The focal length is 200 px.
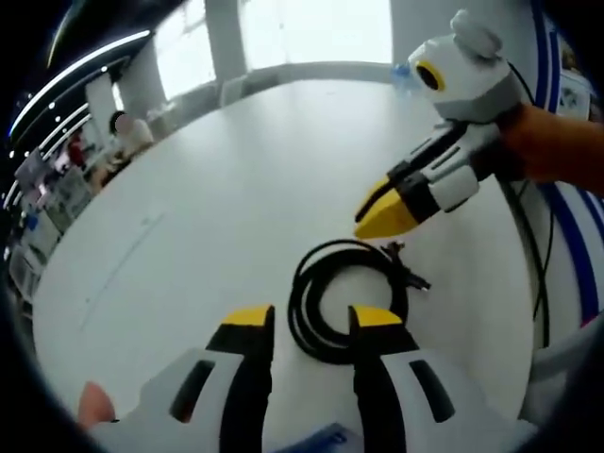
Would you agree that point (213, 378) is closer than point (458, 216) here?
Yes

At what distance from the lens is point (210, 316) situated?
16.3cm

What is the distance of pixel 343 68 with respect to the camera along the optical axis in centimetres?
159.6

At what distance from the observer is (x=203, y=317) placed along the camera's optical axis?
16.2 cm

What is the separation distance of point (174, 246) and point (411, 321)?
296 mm

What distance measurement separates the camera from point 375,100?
27.89 inches

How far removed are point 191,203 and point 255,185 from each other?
0.117m

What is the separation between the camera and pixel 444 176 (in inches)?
4.26

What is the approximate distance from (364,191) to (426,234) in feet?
0.349

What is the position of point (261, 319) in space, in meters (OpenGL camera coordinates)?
(-0.025, -0.050, -0.092)

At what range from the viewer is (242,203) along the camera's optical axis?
0.916 feet

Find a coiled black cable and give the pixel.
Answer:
(344, 297)

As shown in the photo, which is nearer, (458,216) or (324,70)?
(458,216)

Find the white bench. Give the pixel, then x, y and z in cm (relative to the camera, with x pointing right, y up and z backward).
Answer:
[236, 189], at (-11.9, 5.3, -30.7)

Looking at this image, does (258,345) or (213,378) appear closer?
(213,378)

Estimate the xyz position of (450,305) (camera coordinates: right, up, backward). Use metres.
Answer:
(0.136, -0.081, -0.147)

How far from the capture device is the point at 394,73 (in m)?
0.930

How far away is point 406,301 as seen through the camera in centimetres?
15.2

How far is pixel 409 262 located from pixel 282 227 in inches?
5.87
